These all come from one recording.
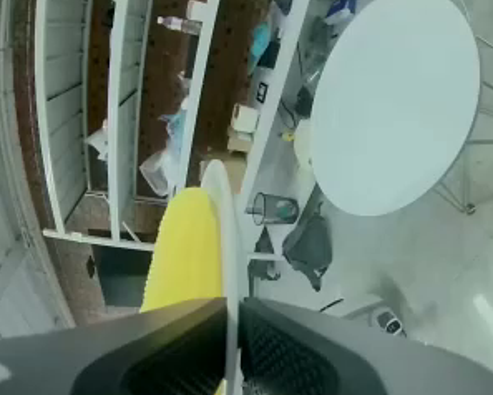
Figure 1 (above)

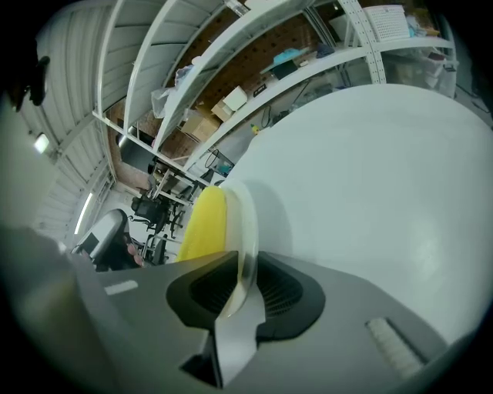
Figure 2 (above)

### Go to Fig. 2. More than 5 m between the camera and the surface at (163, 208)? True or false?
false

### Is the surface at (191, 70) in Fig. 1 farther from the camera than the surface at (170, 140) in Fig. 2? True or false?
false

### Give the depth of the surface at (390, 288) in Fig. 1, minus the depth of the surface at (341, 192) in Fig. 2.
1.01 m

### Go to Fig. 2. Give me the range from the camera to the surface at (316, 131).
0.13 m

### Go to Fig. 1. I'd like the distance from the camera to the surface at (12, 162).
1.67 m

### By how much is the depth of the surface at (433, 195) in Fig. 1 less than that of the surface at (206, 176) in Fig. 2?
1.16 m

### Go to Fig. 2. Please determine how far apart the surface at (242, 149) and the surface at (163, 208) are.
2.01 m

